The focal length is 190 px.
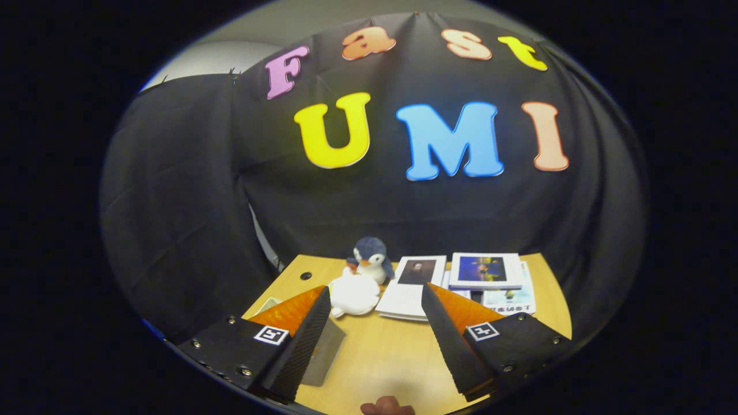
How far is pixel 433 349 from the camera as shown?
35.9cm

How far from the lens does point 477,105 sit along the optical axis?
46.3 centimetres

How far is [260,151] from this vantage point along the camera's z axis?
82.7 cm

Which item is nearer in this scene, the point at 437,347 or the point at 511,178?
the point at 437,347

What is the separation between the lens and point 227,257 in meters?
0.830

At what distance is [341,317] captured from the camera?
1.737ft

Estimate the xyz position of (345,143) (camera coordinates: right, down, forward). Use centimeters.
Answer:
(-11.3, -31.8, 67.7)

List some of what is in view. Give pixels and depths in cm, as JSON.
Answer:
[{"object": "blue-and-white penguin plush", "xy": [372, 260], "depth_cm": 55.0}, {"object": "white plush toy", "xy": [353, 294], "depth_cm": 50.6}, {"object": "wooden table", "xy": [380, 351], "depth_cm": 38.4}]

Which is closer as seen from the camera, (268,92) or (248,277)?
(268,92)

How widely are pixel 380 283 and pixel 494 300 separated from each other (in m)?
0.378

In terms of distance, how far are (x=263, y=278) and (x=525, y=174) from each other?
1517 millimetres

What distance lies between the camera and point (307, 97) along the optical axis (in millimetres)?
638

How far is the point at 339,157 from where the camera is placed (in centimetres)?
70.7

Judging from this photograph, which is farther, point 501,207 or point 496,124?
point 501,207

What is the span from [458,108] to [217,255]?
54.15 inches

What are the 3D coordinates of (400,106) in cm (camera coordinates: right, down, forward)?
(9.3, -43.5, 55.4)

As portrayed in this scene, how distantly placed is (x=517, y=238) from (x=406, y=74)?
0.842 metres

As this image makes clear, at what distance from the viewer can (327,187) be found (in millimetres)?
777
